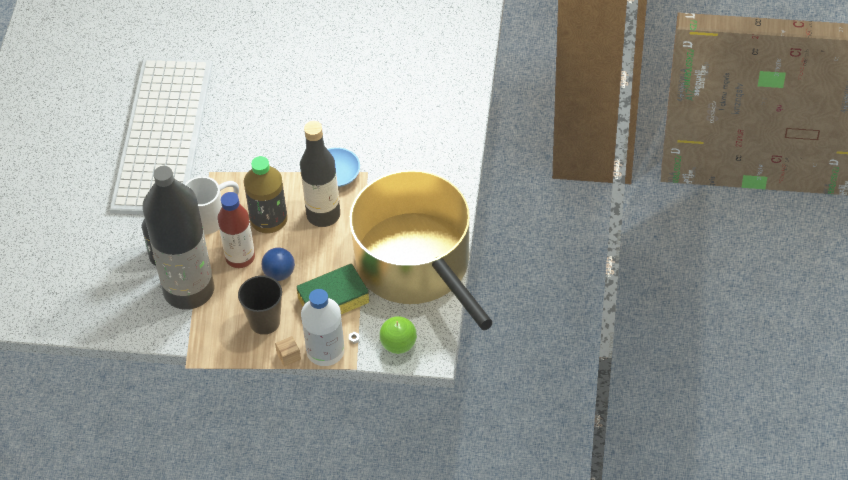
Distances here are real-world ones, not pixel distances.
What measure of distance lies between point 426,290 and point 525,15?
1.662m

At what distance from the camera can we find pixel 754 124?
13.739ft

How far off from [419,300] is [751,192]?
138.3 centimetres

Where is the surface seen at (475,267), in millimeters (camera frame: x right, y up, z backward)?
(114, -61, -4259)

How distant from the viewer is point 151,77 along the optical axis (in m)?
3.533

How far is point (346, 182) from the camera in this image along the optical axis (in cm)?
335.7

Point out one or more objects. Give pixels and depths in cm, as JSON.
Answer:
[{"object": "block", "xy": [288, 351], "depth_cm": 314.0}, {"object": "ball", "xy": [278, 263], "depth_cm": 322.3}]

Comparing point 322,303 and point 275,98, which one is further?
point 275,98

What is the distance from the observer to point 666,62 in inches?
181.41

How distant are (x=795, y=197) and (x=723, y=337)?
1.400ft

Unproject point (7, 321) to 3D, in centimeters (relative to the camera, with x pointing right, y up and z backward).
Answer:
(-70.1, -13.7, -323.3)

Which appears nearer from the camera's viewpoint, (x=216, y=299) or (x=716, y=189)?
(x=216, y=299)

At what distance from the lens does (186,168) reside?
11.166 ft

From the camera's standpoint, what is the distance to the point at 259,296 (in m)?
3.201

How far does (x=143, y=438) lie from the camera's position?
4.020 m

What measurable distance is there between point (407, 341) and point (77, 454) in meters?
1.148

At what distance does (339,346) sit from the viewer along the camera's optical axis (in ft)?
10.287

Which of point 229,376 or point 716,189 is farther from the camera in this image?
point 716,189
